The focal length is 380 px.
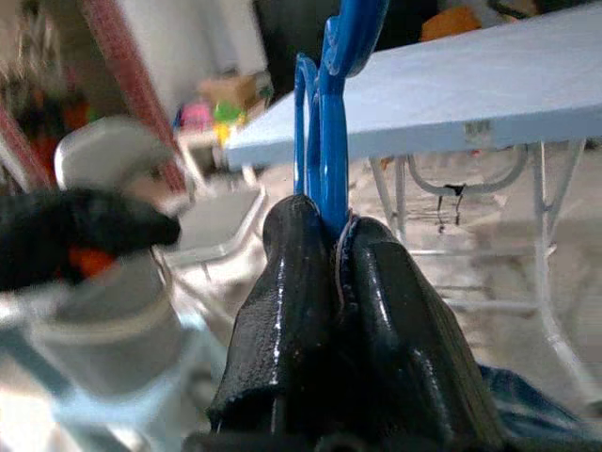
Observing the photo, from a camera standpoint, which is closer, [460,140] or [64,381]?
[460,140]

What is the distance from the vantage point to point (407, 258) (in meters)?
0.070

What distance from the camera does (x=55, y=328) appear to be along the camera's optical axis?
0.702 meters

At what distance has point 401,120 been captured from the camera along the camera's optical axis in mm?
542

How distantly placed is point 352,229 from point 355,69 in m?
0.038

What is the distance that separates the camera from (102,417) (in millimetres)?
804

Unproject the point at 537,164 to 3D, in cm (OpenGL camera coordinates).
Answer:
(54.2, 12.9, -86.4)

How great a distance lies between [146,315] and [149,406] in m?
0.201

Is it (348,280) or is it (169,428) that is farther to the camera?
(169,428)

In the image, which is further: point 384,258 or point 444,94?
point 444,94

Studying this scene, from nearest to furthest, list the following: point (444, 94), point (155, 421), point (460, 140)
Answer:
point (460, 140)
point (444, 94)
point (155, 421)

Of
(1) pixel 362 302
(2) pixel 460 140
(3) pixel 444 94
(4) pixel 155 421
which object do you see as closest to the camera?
(1) pixel 362 302

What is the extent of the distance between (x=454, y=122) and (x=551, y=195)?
50.6 centimetres

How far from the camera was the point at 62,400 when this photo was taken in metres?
0.880

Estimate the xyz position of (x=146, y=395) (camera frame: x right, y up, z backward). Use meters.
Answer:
(-0.335, -0.381, -0.826)

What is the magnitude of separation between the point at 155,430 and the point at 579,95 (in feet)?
3.135

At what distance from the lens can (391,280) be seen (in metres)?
0.063

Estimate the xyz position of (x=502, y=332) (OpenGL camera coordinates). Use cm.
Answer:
(54.5, -30.1, -102.0)

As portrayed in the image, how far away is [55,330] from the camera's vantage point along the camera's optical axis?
693mm

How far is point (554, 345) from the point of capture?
863 millimetres

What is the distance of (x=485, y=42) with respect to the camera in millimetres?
893

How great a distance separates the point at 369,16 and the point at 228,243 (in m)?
0.966

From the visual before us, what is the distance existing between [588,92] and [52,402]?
118.9cm
